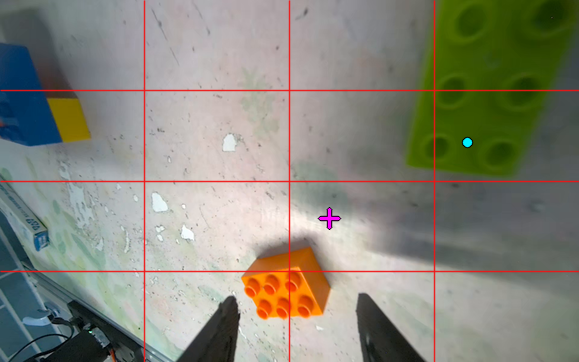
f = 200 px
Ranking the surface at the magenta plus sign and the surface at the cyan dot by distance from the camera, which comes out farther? The surface at the magenta plus sign
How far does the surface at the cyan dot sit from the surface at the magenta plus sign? About 7.1 centimetres
